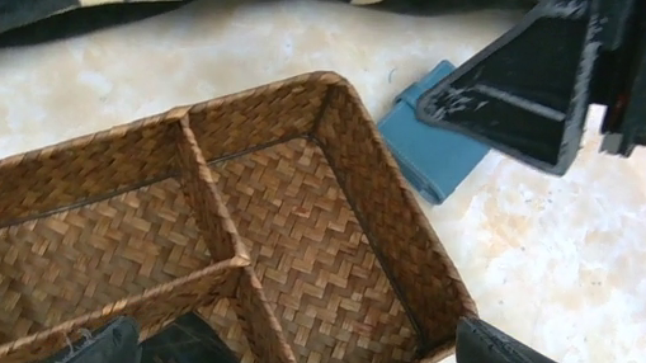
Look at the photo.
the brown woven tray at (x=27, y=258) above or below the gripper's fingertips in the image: above
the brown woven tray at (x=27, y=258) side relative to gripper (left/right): left
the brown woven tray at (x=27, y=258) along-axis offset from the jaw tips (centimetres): 14.1
